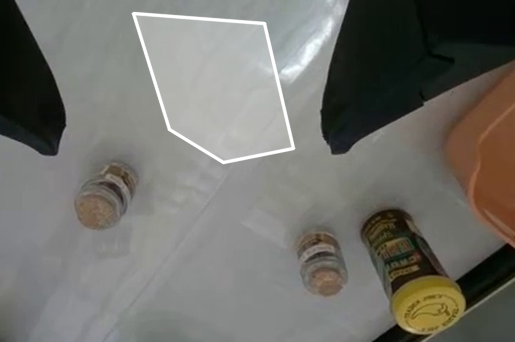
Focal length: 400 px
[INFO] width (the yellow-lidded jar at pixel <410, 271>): 0.046 m.
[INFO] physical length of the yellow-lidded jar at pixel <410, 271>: 0.113 m.
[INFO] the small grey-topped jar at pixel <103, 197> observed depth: 0.313 m.
